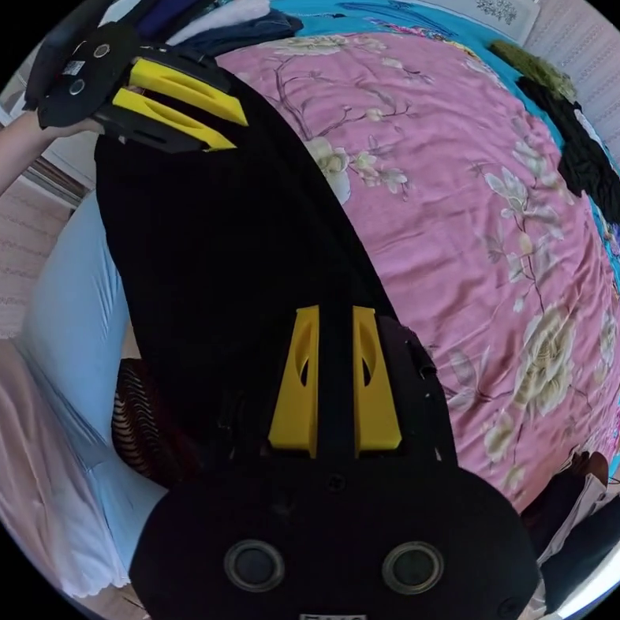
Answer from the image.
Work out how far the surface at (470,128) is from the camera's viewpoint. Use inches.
8.0 in
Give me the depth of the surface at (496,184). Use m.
0.202 m
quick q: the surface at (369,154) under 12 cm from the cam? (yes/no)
No
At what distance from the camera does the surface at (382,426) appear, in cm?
6.0 cm
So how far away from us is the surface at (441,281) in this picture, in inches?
7.7 in
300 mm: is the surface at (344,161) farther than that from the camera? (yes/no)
No
